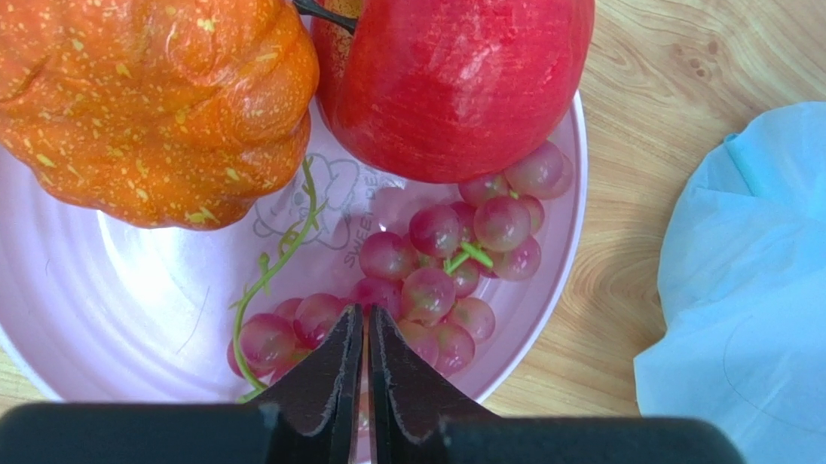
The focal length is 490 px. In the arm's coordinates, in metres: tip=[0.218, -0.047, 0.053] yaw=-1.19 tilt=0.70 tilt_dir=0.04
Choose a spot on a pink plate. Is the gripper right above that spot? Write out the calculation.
Pink plate: at (26, 287)
Where the gripper would land: (337, 283)
Offset right in the picture: about -0.101 m
Offset up in the picture: about 0.009 m
Picture right, in the arm's axes = (cos(yaw), sin(yaw)) = (cos(-1.19), sin(-1.19)) = (0.372, -0.928)
Picture up, in the arm's axes = (-sin(yaw), cos(yaw)) = (0.928, 0.372)
Move = offset right * picture right + offset up * picture up = -0.101 * (0.372, -0.928) + 0.009 * (0.928, 0.372) = (-0.029, 0.097) m
Target = tip + move = (0.218, -0.047) + (-0.029, 0.097) = (0.189, 0.050) m
Length of the move = sqrt((-0.029)^2 + 0.097^2) = 0.101 m
Lined up (within 0.02 m)? 0.101 >= 0.02, so no
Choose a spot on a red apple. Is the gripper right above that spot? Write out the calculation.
Red apple: at (456, 71)
Where the gripper would land: (337, 283)
Offset right in the picture: about 0.011 m
Offset up in the picture: about 0.068 m
Picture right, in the arm's axes = (cos(yaw), sin(yaw)) = (cos(-1.19), sin(-1.19)) = (0.372, -0.928)
Picture up, in the arm's axes = (-sin(yaw), cos(yaw)) = (0.928, 0.372)
Move = offset right * picture right + offset up * picture up = 0.011 * (0.372, -0.928) + 0.068 * (0.928, 0.372) = (0.067, 0.015) m
Target = tip + move = (0.218, -0.047) + (0.067, 0.015) = (0.285, -0.032) m
Length of the move = sqrt(0.067^2 + 0.015^2) = 0.069 m
Lined up (within 0.02 m)? 0.069 >= 0.02, so no
